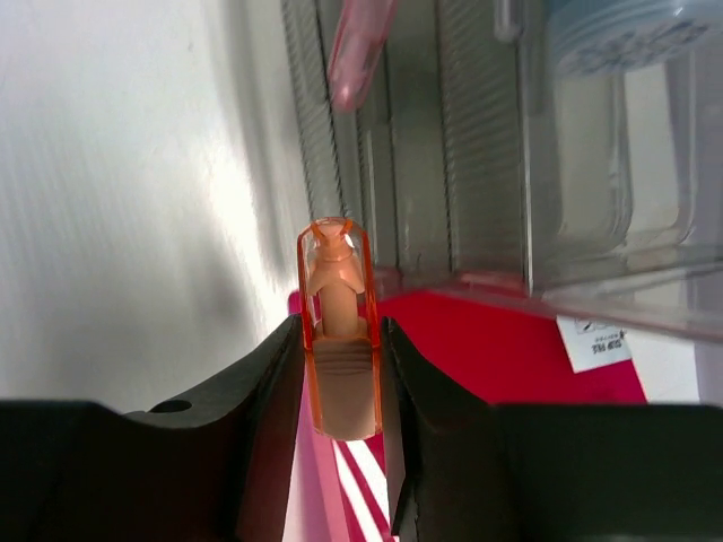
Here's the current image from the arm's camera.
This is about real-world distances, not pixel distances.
Query: How far is point (410, 383) from point (515, 278)?
Result: 94mm
Query: Is point (206, 101) at a shallower depth than point (410, 383)?
Result: no
Query: From the viewpoint of this shot, is point (513, 352) under 140mm away?
Result: no
